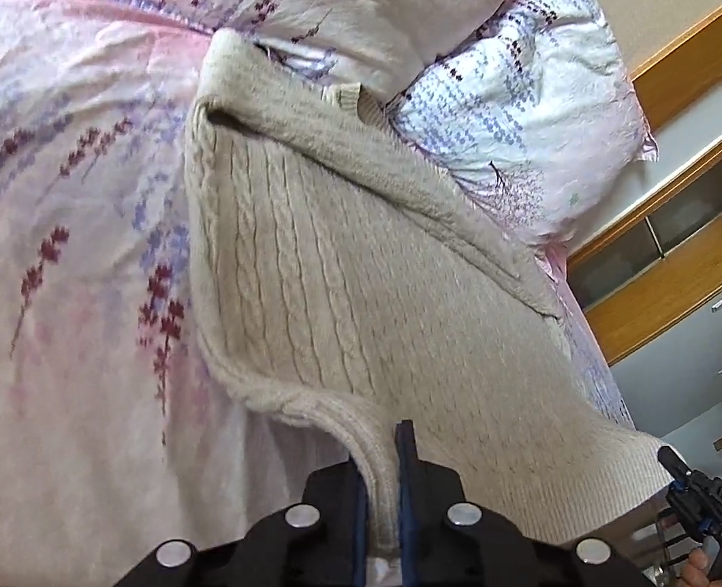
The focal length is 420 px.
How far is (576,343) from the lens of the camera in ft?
1.990

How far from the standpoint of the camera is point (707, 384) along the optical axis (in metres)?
2.935

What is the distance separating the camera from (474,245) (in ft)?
1.415

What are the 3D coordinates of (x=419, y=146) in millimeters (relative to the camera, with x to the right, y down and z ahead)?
(77, -201, 543)

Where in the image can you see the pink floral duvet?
(11, 242)

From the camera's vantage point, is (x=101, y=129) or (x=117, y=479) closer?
(x=117, y=479)

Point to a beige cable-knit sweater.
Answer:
(359, 269)

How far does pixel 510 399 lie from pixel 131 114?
0.333 meters

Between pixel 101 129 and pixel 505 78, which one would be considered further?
pixel 505 78

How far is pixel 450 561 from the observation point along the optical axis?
6.6 cm

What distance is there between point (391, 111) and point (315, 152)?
0.807 ft

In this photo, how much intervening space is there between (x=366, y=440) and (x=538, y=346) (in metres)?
0.373

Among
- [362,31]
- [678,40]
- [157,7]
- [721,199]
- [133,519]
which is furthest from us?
[721,199]

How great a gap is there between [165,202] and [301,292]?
8.5 cm

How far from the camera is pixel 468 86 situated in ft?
1.536

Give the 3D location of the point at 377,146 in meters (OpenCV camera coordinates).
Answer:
(0.015, -0.143, 0.391)

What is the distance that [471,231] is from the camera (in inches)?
17.29

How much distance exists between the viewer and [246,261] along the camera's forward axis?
196 millimetres

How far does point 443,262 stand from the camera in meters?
0.372
